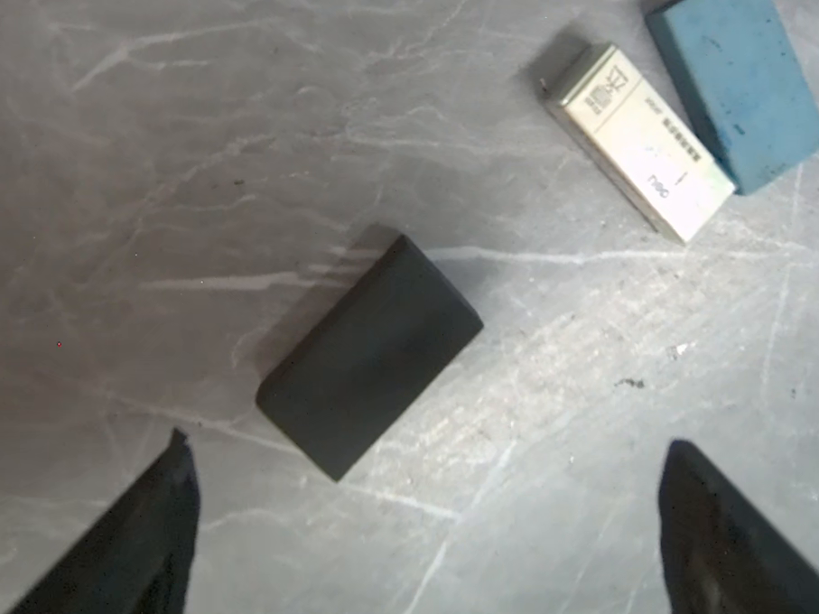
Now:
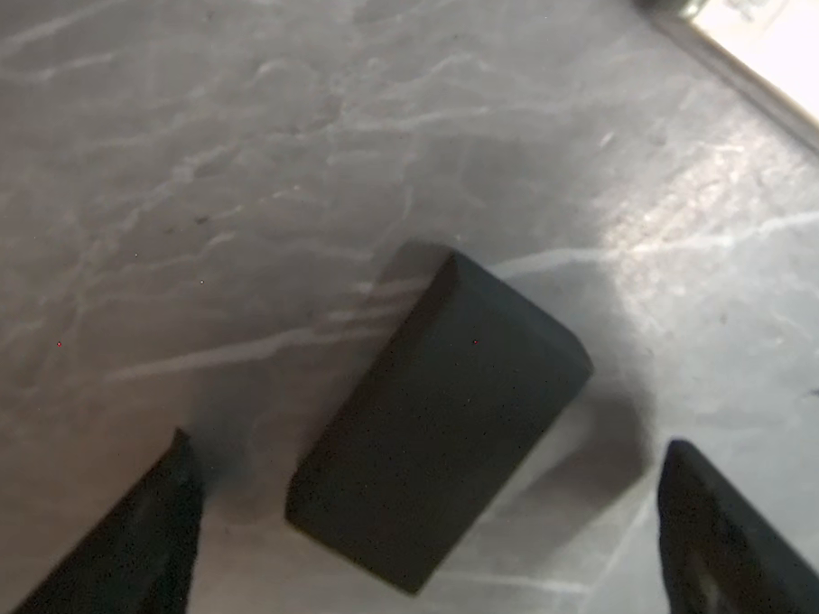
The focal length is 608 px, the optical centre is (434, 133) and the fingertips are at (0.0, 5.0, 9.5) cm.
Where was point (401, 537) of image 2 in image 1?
[333, 437]
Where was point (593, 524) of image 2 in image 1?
[468, 461]
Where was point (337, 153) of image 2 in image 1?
[338, 154]
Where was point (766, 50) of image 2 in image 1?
[606, 133]
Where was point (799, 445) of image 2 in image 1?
[615, 419]
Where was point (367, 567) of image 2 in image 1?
[307, 454]
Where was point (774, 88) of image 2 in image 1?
[610, 158]
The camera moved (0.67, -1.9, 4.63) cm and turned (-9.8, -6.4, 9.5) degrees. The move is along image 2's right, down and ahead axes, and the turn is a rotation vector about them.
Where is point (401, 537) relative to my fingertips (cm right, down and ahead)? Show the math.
Same point in image 1: (333, 437)
Lens distortion: small
Corrected for the turn = (333, 437) rotated by (9.8, 6.4, -9.5) degrees = (445, 321)
Shift in y = 321 − 537 = -216 px
Pixels from centre = 321 − 133 = 188 px
Depth = (focal length × move down − pixels from centre × move ahead) ÷ shift = (608 × (-1.9) − 188 × 4.63) ÷ (-216) = (-1155.2 − 870.44) ÷ (-216) = -2025.64 ÷ (-216) = 9.4 cm
Right of the camera ≈ -0.5 cm
Down from the camera ≈ 5.9 cm
From the fingertips = (right, down, depth) − fingertips = (-0.5, 5.9, 9.4) − (0.0, 5.0, 9.5) = (-0.5, 0.9, -0.1) cm
Between the fingers? yes
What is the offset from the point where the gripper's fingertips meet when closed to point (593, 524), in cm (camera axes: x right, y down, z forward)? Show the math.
Same point in image 1: (468, 461)
Lens distortion: small
Corrected for the turn = (468, 461) rotated by (9.8, 6.4, -9.5) degrees = (575, 327)
Shift in y = 327 − 524 = -197 px
Pixels from centre = 327 − 133 = 194 px
Depth = (focal length × move down − pixels from centre × move ahead) ÷ shift = (608 × (-1.9) − 194 × 4.63) ÷ (-197) = (-1155.2 − 898.22) ÷ (-197) = -2053.42 ÷ (-197) = 10.4 cm
Right of the camera ≈ 2.8 cm
Down from the camera ≈ 6.2 cm
From the fingertips = (right, down, depth) − fingertips = (2.8, 6.2, 10.4) − (0.0, 5.0, 9.5) = (2.8, 1.2, 0.9) cm
Between the fingers? maybe
